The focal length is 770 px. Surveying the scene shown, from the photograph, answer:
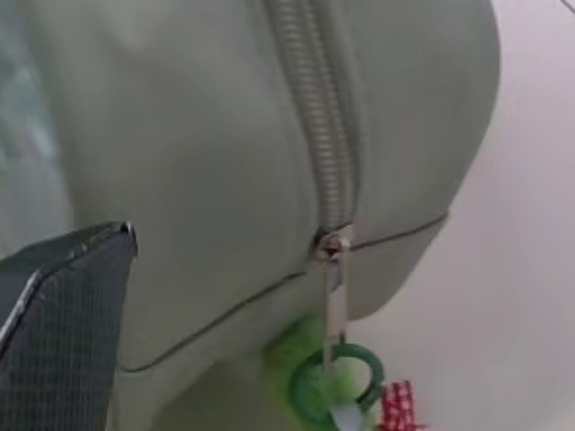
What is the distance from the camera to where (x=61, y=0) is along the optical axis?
0.373 feet

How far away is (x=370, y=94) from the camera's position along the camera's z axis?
0.144 m

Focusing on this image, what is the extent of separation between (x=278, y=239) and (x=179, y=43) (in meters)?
0.041

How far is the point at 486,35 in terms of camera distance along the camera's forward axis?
0.162 meters

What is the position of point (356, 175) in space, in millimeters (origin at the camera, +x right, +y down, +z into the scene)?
(13, -8, 149)

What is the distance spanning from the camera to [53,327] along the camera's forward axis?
0.248ft

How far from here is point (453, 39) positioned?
0.152 metres

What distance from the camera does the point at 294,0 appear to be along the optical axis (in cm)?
13.1

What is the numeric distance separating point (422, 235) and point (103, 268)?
0.334 feet

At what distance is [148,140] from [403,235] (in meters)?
0.074

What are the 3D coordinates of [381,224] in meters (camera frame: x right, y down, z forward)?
(0.020, 0.002, 0.164)

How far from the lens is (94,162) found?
0.114 m

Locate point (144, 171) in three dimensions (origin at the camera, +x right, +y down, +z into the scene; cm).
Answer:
(-2.2, -0.7, 11.9)

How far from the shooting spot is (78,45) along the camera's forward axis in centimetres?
11.3

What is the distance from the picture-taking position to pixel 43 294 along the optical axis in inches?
2.93
